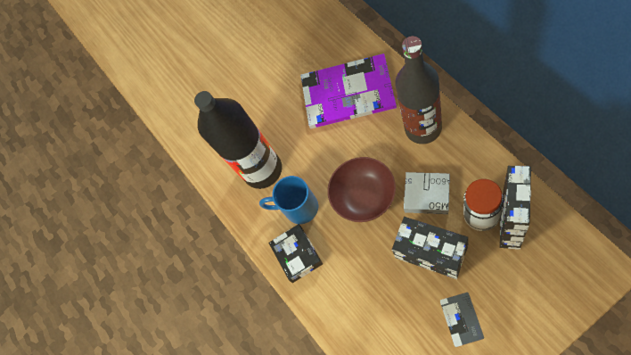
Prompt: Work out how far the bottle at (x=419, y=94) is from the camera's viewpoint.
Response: 1.01 meters.

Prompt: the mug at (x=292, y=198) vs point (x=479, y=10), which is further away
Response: Point (x=479, y=10).

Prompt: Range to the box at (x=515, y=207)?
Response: 0.93 meters.

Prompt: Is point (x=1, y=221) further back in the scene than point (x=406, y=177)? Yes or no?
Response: Yes.

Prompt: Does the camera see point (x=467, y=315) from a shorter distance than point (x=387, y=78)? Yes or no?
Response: Yes.

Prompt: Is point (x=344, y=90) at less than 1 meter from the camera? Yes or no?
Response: No.

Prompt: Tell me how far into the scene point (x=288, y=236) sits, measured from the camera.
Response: 1.15 meters.

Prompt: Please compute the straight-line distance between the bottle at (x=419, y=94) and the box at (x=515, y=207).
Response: 0.25 meters.

